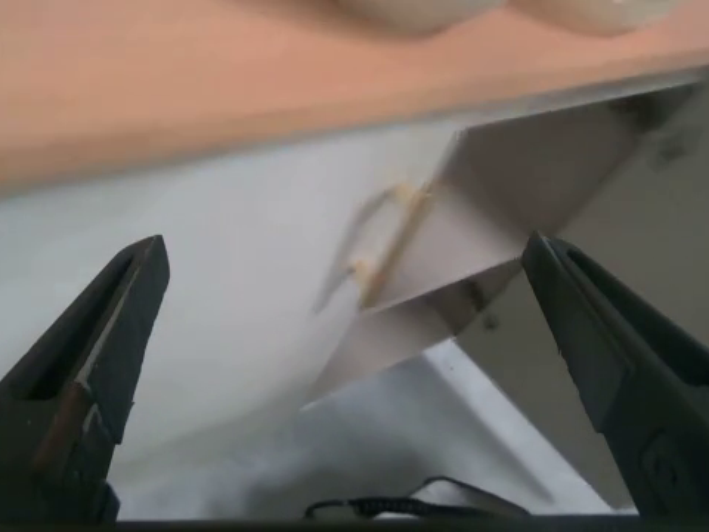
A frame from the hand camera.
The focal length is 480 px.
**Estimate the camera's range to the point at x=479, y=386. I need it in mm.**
1100

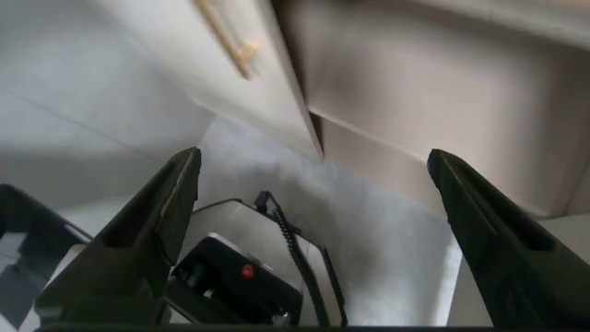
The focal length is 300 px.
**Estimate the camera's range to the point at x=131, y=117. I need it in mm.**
742

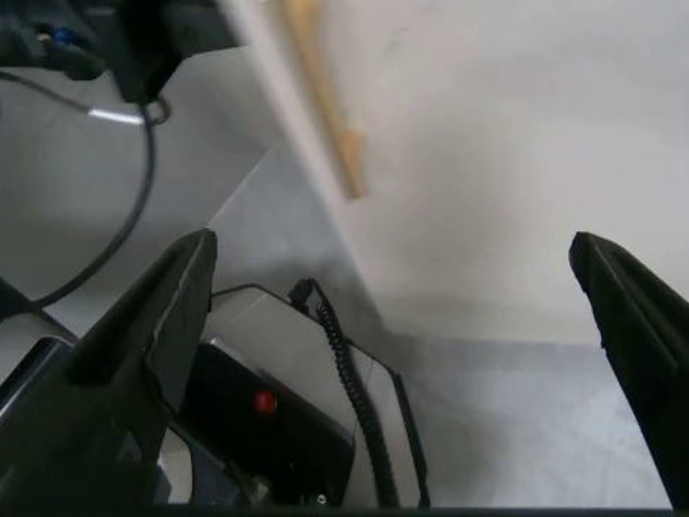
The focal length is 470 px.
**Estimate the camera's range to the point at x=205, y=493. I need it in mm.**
384

